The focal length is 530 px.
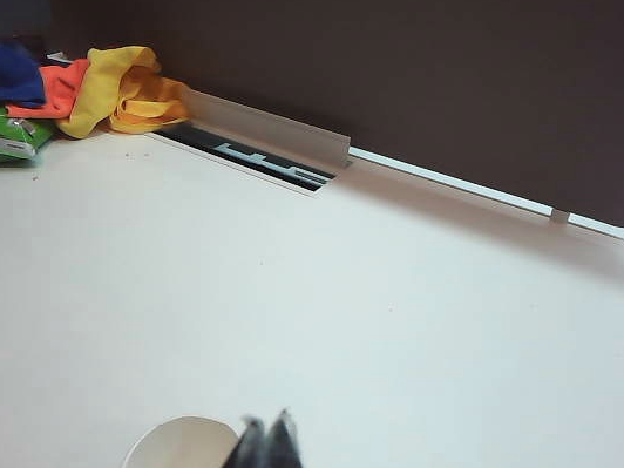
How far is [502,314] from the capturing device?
0.583m

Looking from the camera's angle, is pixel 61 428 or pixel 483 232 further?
pixel 483 232

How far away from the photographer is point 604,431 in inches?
18.33

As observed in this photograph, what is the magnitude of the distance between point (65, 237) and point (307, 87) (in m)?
0.429

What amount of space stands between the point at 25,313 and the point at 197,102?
527mm

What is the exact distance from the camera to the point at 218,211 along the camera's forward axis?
73.9 cm

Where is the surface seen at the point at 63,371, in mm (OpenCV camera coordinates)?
(-230, 127, 505)

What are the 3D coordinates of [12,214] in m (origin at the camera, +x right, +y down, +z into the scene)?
(-0.398, -0.027, 0.719)

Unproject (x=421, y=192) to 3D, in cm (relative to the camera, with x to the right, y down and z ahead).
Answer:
(16.5, -6.2, 79.9)

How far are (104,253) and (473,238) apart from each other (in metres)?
0.466

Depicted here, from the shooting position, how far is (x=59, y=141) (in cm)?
91.0

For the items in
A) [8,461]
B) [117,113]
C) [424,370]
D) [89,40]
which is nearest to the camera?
[8,461]

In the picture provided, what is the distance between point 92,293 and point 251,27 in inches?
19.86

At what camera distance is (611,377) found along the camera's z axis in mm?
516

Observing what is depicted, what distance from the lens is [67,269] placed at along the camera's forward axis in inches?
24.73

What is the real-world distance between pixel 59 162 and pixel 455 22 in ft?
2.054

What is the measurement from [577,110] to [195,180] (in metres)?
0.534

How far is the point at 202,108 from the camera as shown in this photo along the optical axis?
97.2cm

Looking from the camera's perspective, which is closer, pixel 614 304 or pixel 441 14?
pixel 614 304

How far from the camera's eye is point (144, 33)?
100.4 cm

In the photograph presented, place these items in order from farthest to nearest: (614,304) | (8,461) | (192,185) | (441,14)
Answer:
(192,185) > (441,14) > (614,304) > (8,461)

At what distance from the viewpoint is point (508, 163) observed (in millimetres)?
737

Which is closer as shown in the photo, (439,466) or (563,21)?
(439,466)
